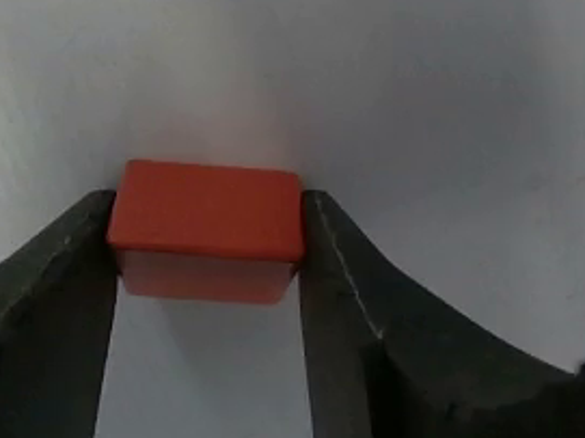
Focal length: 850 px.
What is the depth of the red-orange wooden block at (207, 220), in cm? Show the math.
True size: about 2.3 cm
Edges: (202, 298), (211, 167)
Size in the image = sqrt((211 - 202)^2 + (298 - 167)^2) = 131 px
Distance from the camera = focal length * true size / size in the image = 850 * 2.3 / 131 = 14.9 cm
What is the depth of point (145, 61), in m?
0.139
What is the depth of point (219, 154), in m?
0.145
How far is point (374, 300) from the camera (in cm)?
9.3
